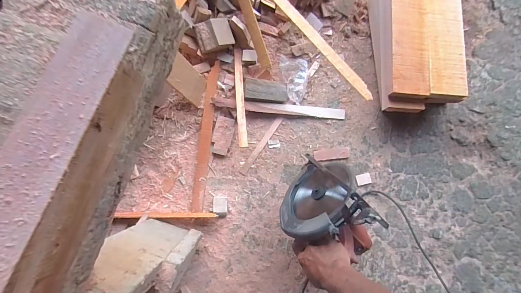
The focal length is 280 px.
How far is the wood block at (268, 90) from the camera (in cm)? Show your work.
Edge pixels: (244, 88), (287, 93)
Physical span ≈ 13.3 cm
Span in the image = √((287 - 244)² + (93 - 88)²) = 43 px
Depth = focal length × physical span / span in the image = 280 × 13.3 / 43 = 86.6 cm
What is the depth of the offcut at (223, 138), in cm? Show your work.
Edge pixels: (227, 117), (216, 154)
Physical span ≈ 11.5 cm
Span in the image = √((227 - 216)² + (154 - 117)²) = 39 px
Depth = focal length × physical span / span in the image = 280 × 11.5 / 39 = 82.6 cm
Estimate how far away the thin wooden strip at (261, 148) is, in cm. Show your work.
Edge pixels: (279, 117), (241, 174)
Physical span ≈ 21.0 cm
Span in the image = √((279 - 241)² + (174 - 117)²) = 69 px
Depth = focal length × physical span / span in the image = 280 × 21.0 / 69 = 85.2 cm
